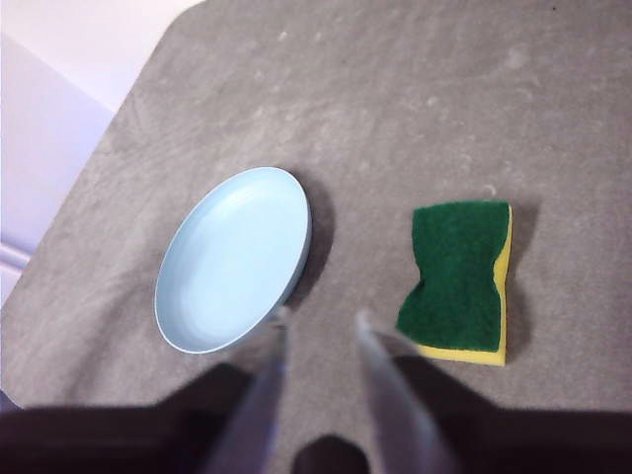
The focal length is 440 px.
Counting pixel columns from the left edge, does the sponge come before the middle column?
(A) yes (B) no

B

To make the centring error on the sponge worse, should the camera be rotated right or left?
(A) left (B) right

A

